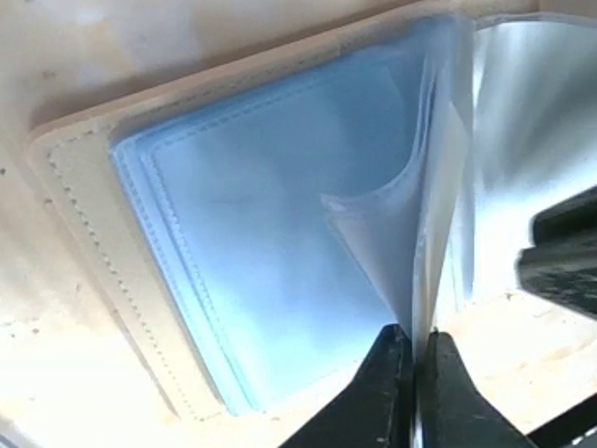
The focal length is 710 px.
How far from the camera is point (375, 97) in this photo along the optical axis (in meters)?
0.148

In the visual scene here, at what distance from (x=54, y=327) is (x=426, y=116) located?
93mm

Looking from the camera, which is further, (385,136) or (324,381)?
(324,381)

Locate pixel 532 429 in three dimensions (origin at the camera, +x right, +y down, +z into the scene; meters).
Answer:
(0.107, 0.094, 0.307)

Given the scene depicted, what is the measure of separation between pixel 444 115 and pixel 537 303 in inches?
4.28

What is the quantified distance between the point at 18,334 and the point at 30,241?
0.085 feet

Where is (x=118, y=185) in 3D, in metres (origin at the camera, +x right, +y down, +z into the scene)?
(-0.034, -0.007, 0.145)

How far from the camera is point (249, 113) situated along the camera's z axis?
14.1 centimetres

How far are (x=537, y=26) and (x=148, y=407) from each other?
5.38 inches

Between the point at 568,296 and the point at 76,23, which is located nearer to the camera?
the point at 76,23

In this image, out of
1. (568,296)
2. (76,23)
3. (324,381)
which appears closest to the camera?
(76,23)

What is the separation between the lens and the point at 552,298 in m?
0.156

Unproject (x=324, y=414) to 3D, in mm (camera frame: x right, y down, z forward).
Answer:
(4, 26, 96)

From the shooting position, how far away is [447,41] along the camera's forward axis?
0.145 meters

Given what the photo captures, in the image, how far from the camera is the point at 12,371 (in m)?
0.167

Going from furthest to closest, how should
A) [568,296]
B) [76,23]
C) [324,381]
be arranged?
[324,381], [568,296], [76,23]

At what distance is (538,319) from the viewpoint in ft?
0.797

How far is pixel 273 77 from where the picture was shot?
14.1cm

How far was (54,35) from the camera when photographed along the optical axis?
0.402ft

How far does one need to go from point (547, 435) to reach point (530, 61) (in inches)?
9.06

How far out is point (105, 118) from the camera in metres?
0.135

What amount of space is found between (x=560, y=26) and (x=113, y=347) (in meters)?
0.126
